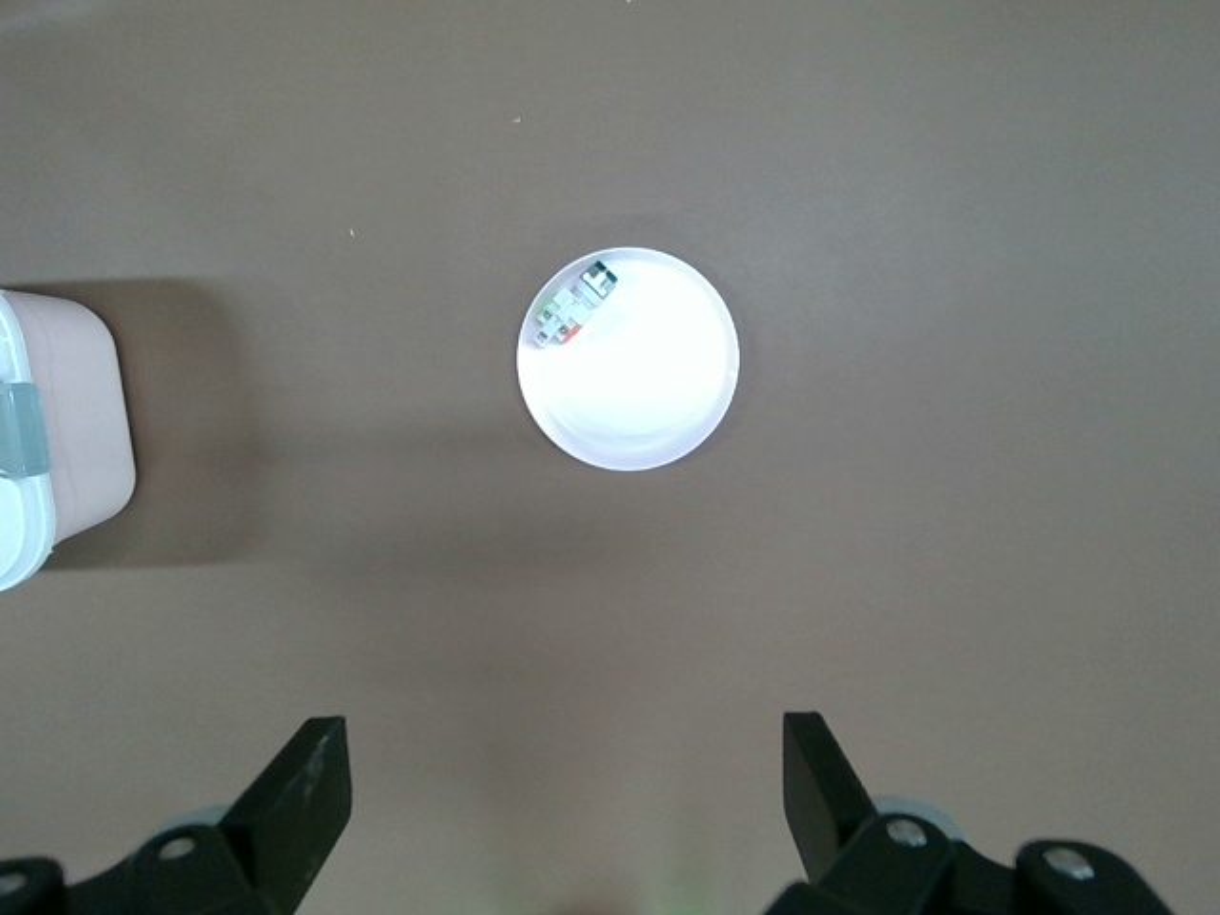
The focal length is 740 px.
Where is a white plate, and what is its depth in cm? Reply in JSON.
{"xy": [630, 395], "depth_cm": 63.3}
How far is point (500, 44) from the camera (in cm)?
59.1
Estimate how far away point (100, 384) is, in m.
0.604
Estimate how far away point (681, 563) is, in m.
0.658
